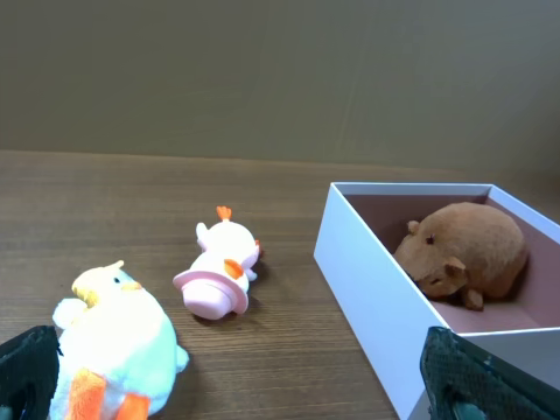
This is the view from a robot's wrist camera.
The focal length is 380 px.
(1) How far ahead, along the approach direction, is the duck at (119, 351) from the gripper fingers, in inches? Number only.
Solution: 3.3
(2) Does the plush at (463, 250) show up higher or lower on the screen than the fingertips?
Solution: higher
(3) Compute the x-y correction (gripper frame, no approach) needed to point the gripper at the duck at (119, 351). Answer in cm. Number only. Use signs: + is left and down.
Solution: (6.8, 9.1)
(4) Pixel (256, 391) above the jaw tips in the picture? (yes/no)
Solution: no
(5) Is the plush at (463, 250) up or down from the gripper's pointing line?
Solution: down
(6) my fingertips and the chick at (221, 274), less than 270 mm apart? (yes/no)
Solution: yes
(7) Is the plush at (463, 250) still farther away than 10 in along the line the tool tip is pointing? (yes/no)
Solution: no
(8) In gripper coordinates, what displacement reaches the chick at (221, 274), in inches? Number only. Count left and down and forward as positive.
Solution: (0.7, 4.1, 6.9)
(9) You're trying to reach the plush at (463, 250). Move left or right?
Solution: right
